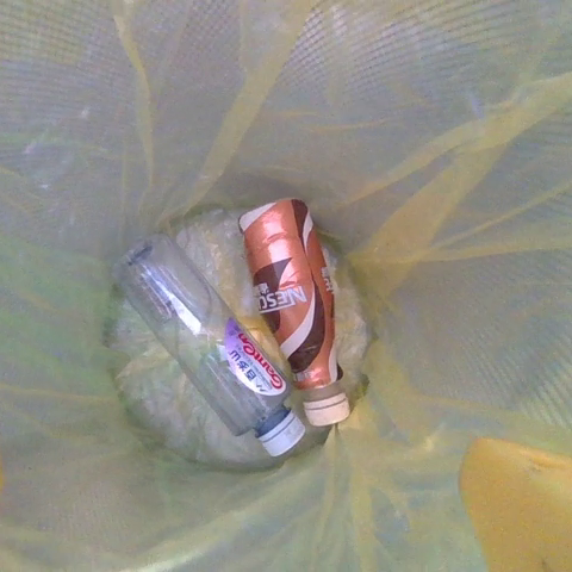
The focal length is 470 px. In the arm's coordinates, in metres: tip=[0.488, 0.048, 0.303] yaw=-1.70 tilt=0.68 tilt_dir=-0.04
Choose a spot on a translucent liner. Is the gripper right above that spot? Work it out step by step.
Translucent liner: at (20, 178)
Where the gripper would land: (252, 409)
Offset right in the image ≈ -0.108 m
Offset up in the image ≈ 0.112 m
Image right, in the arm's axes = (cos(yaw), sin(yaw)) = (cos(-1.70), sin(-1.70)) = (-0.129, -0.992)
Image up, in the arm's axes = (-sin(yaw), cos(yaw)) = (0.992, -0.129)
Move = offset right × image right + offset up × image up = -0.108 × (-0.129, -0.992) + 0.112 × (0.992, -0.129) = (0.125, 0.093) m
Target = tip + move = (0.488, 0.048) + (0.125, 0.093) = (0.613, 0.141) m
Distance to move = √(0.125² + 0.093²) = 0.156 m
Lined up (within 0.02 m)? 0.156 ≥ 0.02, so no
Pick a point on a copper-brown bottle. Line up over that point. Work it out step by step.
Copper-brown bottle: at (291, 303)
Where the gripper would land: (252, 409)
Offset right in the image ≈ 0.029 m
Offset up in the image ≈ 0.074 m
Image right, in the arm's axes = (cos(yaw), sin(yaw)) = (cos(-1.70), sin(-1.70)) = (-0.129, -0.992)
Image up, in the arm's axes = (-sin(yaw), cos(yaw)) = (0.992, -0.129)
Move = offset right × image right + offset up × image up = 0.029 × (-0.129, -0.992) + 0.074 × (0.992, -0.129) = (0.070, -0.038) m
Target = tip + move = (0.488, 0.048) + (0.070, -0.038) = (0.558, 0.010) m
Distance to move = √(0.070² + (-0.038)²) = 0.080 m
Already lined up (within 0.02 m)? 0.080 ≥ 0.02, so no
